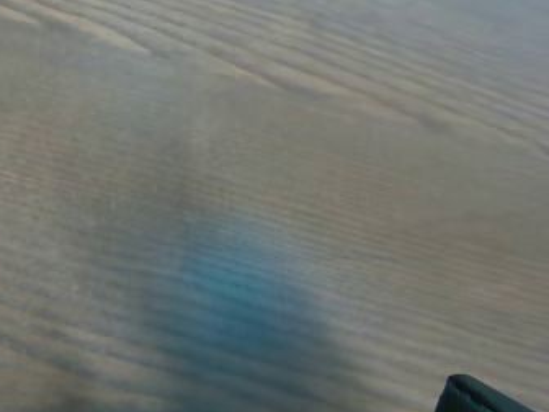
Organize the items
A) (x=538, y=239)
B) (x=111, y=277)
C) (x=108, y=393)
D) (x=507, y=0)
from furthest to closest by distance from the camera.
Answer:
(x=507, y=0) → (x=538, y=239) → (x=111, y=277) → (x=108, y=393)

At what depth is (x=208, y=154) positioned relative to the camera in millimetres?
260

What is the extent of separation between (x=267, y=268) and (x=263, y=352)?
0.124ft

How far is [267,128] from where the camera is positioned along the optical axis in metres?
0.284

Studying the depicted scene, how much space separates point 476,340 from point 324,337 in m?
0.073

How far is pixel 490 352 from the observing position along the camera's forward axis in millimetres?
250

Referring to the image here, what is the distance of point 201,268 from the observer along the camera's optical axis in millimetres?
224

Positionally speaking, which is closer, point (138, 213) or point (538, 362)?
point (138, 213)

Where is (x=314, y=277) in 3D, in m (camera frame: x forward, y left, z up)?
(0.241, -0.017, -0.032)

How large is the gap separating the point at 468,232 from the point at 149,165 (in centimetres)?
16.5

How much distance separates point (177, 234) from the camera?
0.752 ft

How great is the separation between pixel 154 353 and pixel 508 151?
0.808 feet

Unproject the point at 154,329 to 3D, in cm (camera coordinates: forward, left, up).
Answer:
(20.2, 4.7, -4.8)

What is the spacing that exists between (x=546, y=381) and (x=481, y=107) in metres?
0.174

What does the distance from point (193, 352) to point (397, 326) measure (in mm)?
93

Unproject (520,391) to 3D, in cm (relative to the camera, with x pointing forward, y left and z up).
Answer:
(24.4, -10.3, -7.9)

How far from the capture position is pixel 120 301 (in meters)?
0.204

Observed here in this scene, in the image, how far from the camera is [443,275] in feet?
0.874

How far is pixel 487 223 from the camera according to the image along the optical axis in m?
0.297

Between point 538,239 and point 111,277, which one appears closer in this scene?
point 111,277

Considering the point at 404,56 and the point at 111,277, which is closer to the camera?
the point at 111,277

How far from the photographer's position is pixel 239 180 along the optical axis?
0.258 m

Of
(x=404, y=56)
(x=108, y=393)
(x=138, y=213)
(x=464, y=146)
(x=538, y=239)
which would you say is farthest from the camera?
(x=404, y=56)
